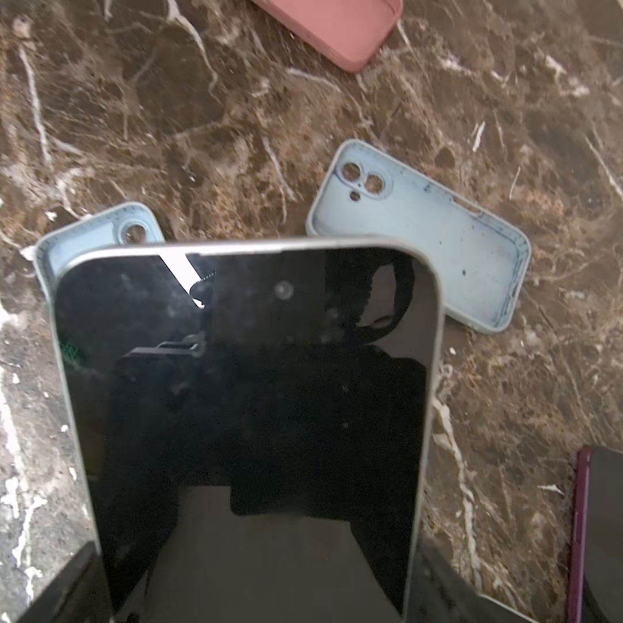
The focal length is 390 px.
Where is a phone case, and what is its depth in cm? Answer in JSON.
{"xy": [378, 197], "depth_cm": 26.6}
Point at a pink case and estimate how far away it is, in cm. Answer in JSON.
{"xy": [344, 27], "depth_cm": 28.6}
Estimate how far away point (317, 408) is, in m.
0.075
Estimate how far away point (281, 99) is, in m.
0.273
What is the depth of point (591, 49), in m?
0.317
